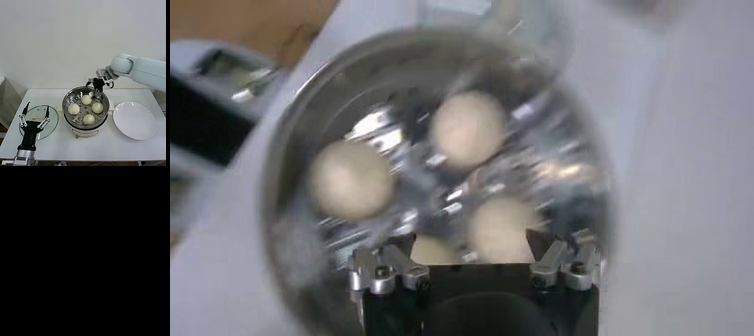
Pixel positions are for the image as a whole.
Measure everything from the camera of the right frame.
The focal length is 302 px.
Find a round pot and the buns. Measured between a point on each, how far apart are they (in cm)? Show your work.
Round pot: pixel (298, 155), depth ≈ 26.3 cm
Buns: pixel (468, 129), depth ≈ 28.9 cm
Gap across the image ≈ 15.2 cm
Depth gap = 28.9 - 26.3 = 2.6 cm
Straight-line distance = √(gap across the image² + depth gap²) = √(15.2² + 2.6²) = 15.4 cm
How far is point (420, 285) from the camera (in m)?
0.151
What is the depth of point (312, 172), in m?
0.265
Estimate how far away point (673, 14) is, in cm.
67.3
